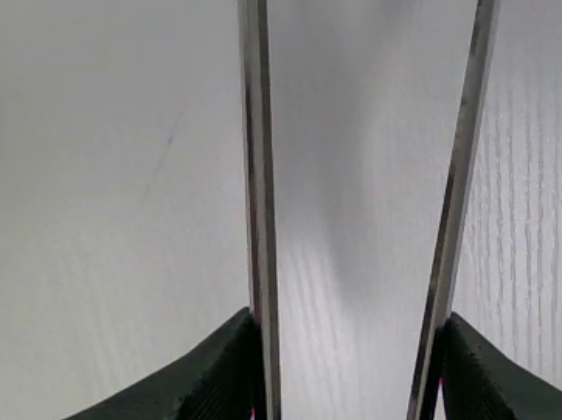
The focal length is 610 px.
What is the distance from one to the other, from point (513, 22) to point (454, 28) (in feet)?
0.065

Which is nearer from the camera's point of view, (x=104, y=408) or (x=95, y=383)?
(x=104, y=408)

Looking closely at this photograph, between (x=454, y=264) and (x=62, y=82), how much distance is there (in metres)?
0.153

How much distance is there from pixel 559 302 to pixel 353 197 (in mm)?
89

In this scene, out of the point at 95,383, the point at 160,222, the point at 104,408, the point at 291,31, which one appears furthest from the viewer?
the point at 95,383

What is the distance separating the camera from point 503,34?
20.0cm

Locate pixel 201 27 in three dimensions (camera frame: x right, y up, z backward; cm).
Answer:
(-2.6, 6.1, -21.3)

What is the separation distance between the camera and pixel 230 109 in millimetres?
218

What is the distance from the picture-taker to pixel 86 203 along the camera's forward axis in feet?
0.765

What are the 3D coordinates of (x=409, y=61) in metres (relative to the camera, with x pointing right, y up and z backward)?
(0.044, 0.051, -0.206)

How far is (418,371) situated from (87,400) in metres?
0.134

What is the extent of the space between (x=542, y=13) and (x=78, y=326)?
0.674 feet

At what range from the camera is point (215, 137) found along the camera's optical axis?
0.724 ft

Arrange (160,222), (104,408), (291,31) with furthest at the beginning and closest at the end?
1. (160,222)
2. (291,31)
3. (104,408)

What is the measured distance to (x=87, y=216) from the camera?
234 mm

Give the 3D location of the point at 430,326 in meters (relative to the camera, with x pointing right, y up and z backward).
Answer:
(0.058, -0.045, -0.227)

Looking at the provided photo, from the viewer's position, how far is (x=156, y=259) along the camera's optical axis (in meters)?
0.235

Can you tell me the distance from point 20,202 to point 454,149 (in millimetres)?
159

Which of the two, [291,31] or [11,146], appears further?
[11,146]

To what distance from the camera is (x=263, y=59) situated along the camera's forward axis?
0.696ft

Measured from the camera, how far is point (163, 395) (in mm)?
92

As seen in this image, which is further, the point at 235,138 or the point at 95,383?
the point at 95,383

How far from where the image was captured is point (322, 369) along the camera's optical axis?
9.34 inches
